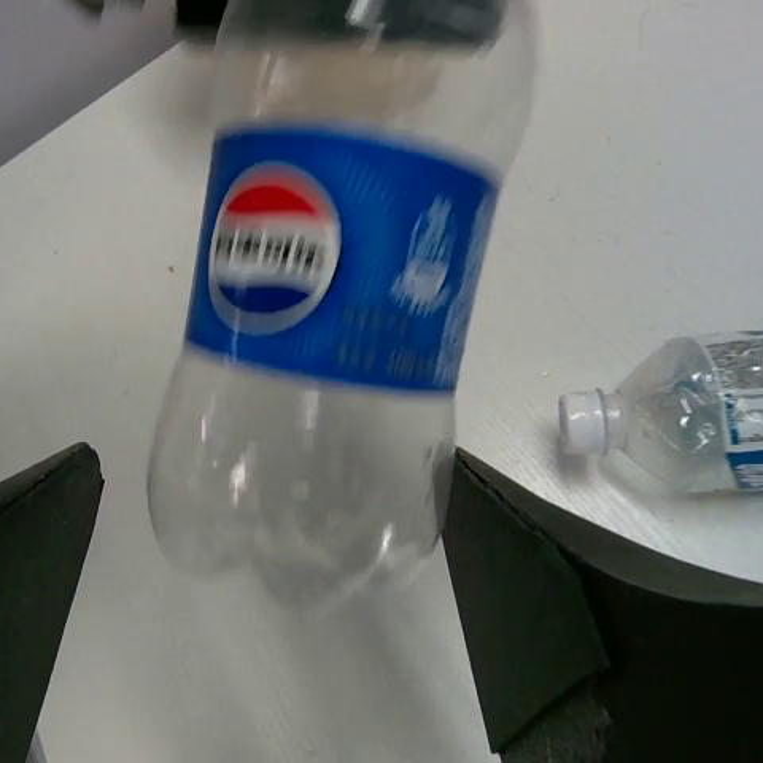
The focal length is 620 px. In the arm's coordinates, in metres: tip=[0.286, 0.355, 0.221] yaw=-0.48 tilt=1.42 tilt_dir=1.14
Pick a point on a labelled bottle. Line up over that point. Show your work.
Labelled bottle: at (708, 414)
Going straight down, the gripper lands at: (399, 614)
Offset right in the picture ≈ 0.145 m
Offset up in the picture ≈ 0.063 m
Picture right, in the arm's axes = (cos(yaw), sin(yaw)) = (cos(-0.48), sin(-0.48)) = (0.887, -0.462)
Picture up, in the arm's axes = (-sin(yaw), cos(yaw)) = (0.462, 0.887)
Move = offset right × picture right + offset up × picture up = 0.145 × (0.887, -0.462) + 0.063 × (0.462, 0.887) = (0.158, -0.011) m
New position = tip + move = (0.286, 0.355) + (0.158, -0.011) = (0.444, 0.344) m
Length of the move = √(0.158² + (-0.011)²) = 0.158 m
Lined up before the move (within 0.02 m)? 0.158 ≥ 0.02, so no
